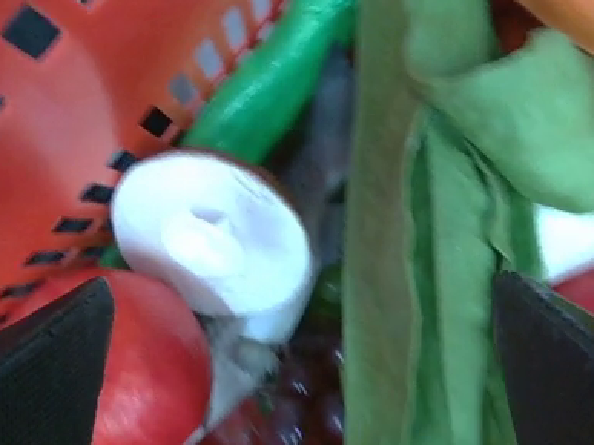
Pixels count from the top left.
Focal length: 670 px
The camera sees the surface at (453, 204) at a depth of 21.3 centimeters.
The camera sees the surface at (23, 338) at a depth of 10.4 centimeters.
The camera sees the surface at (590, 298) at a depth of 26.9 centimeters.
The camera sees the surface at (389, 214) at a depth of 21.4 centimeters.
